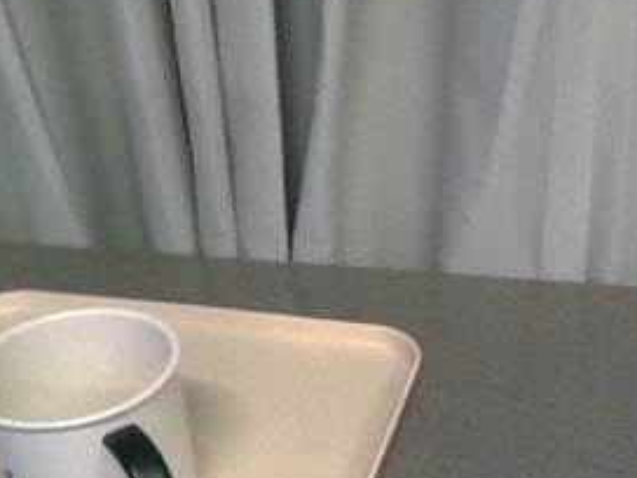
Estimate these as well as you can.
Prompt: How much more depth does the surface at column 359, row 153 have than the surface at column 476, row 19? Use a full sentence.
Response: The surface at column 359, row 153 is farther from the camera than the surface at column 476, row 19 by 88 mm.

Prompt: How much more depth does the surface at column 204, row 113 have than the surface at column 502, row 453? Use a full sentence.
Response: The surface at column 204, row 113 is farther from the camera than the surface at column 502, row 453 by 176 mm.

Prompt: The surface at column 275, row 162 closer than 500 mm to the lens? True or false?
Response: False

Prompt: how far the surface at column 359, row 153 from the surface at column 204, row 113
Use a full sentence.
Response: The Euclidean distance from the surface at column 359, row 153 to the surface at column 204, row 113 measures 107 mm.

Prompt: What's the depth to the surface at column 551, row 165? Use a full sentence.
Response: The surface at column 551, row 165 sits 602 mm from the camera.

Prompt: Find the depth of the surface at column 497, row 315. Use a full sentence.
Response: The surface at column 497, row 315 sits 622 mm from the camera.

